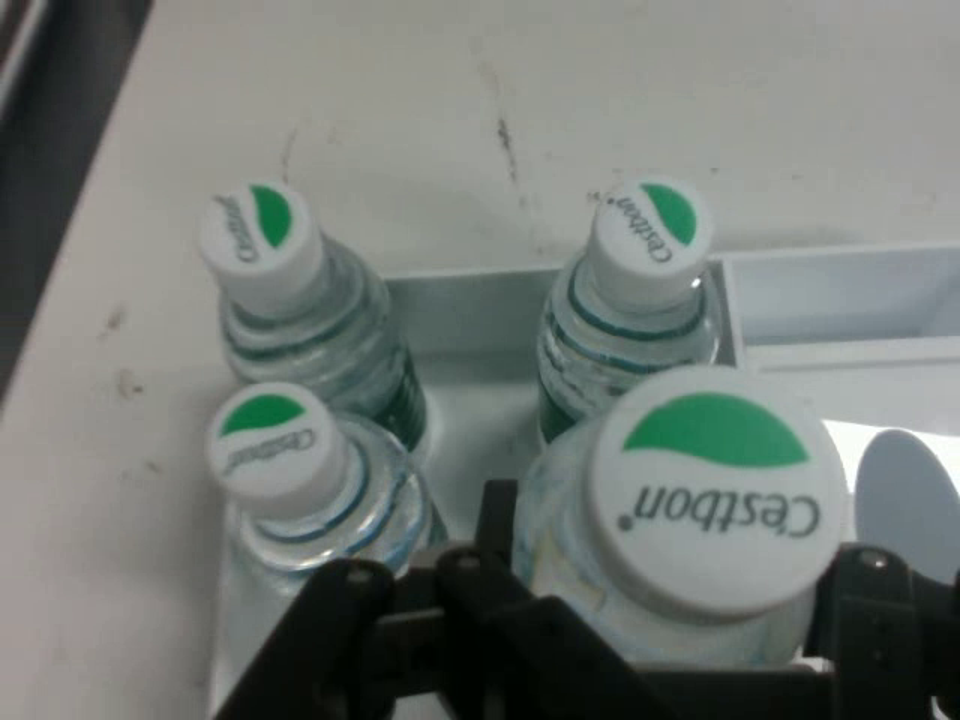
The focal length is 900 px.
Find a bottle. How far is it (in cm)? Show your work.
Position in the image: (632, 311)
Opposite edges: (543, 312), (719, 304)
Apparent size = √((719 − 543)² + (312 − 304)²) = 176 px
Actual size ≈ 5.6 cm
Distance = focal length × actual size / apparent size = 900 × 5.6 / 176 = 28.6 cm
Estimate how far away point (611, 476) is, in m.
0.129
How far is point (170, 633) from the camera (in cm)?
40.2
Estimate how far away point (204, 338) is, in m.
0.459
